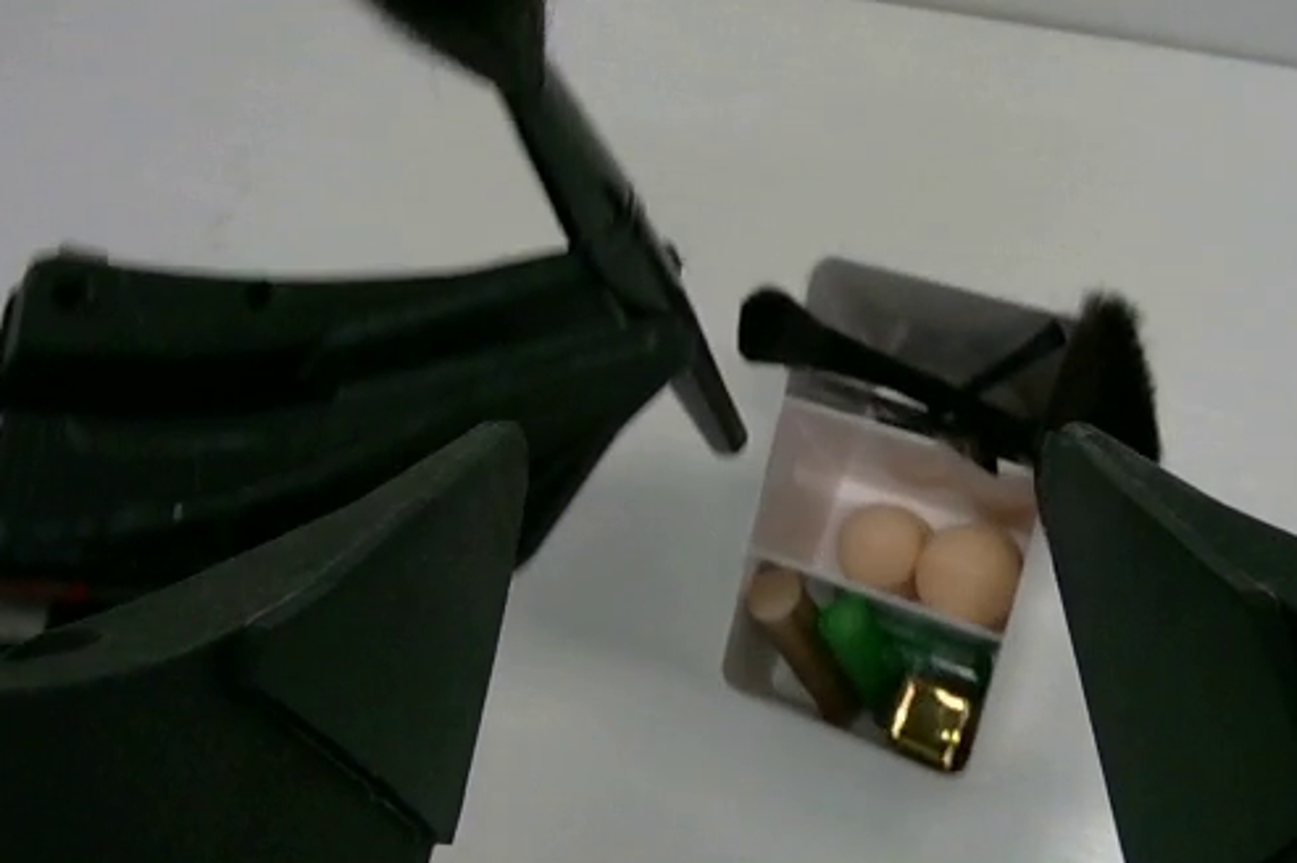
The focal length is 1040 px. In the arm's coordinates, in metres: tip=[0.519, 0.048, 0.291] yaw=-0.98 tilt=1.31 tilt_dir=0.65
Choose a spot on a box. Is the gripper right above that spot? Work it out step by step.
Box: pixel (906, 680)
Spot straight below the gripper: (936, 648)
Offset right in the image ≈ -0.011 m
Offset up in the image ≈ -0.011 m
Image right, in the arm's axes = (cos(yaw), sin(yaw)) = (cos(-0.98), sin(-0.98)) = (0.557, -0.830)
Image up, in the arm's axes = (-sin(yaw), cos(yaw)) = (0.830, 0.557)
Move = offset right · image right + offset up · image up = -0.011 · (0.557, -0.830) + (-0.011) · (0.830, 0.557) = (-0.015, 0.003) m
Goal = tip + move = (0.519, 0.048) + (-0.015, 0.003) = (0.504, 0.051) m
Distance to move = √((-0.015)² + 0.003²) = 0.015 m
Lined up (within 0.02 m)? 0.015 < 0.02, so yes
